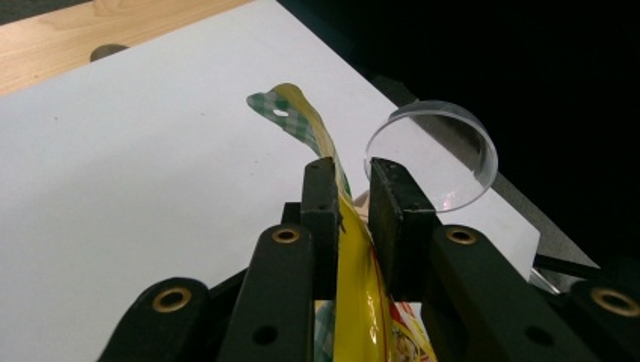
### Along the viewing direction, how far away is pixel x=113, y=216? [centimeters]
Depth: 25.7 cm.

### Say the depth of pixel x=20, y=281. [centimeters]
Roughly 21.8 cm.

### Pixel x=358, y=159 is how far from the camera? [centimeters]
It's 38.4 cm away.

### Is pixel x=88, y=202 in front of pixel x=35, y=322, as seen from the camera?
no

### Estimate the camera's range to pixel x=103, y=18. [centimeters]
Looks like 36.4 cm.

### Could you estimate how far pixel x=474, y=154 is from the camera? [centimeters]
Roughly 20.2 cm from the viewpoint.

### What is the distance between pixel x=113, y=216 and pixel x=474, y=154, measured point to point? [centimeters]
It's about 26.8 cm.

